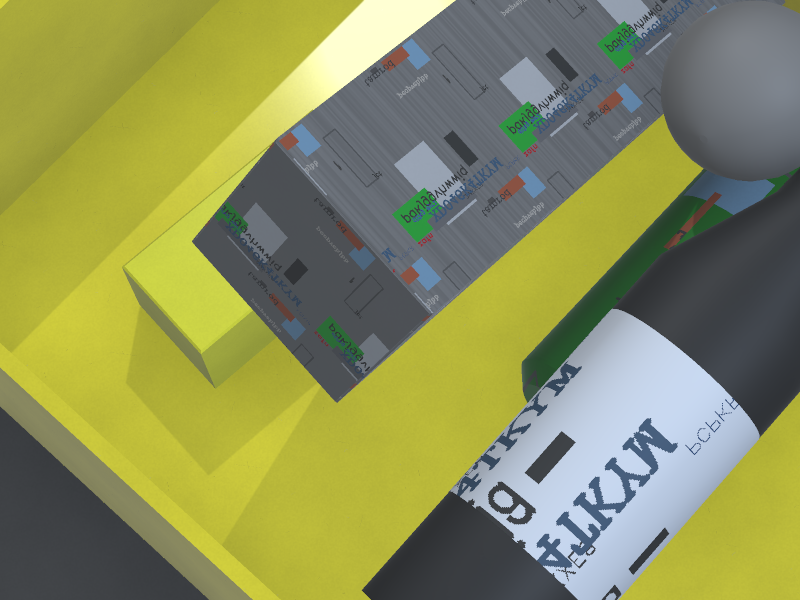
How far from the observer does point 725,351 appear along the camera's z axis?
2.415 ft

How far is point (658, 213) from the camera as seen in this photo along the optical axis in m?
0.887

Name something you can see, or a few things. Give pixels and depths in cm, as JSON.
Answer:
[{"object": "ball", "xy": [737, 91], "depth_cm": 75.8}]

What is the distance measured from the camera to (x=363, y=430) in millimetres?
866

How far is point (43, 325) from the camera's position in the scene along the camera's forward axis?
886 mm

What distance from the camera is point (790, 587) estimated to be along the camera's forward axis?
0.840m

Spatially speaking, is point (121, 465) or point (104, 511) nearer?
point (121, 465)

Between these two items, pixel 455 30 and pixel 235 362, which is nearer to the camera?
pixel 455 30

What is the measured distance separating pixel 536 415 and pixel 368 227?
7.7cm

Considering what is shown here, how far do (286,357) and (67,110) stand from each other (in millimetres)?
118

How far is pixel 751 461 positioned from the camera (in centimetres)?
85.5

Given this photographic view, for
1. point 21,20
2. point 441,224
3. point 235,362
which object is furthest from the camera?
point 235,362

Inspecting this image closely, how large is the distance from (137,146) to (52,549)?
15.1 centimetres

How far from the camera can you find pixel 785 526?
847mm

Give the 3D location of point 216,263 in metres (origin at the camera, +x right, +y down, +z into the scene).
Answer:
(-0.058, -0.012, 0.786)

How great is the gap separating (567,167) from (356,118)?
7.2 centimetres

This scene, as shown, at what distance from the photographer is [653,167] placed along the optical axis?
2.930 feet

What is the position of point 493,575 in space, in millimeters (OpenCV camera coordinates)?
(27, 80, 726)
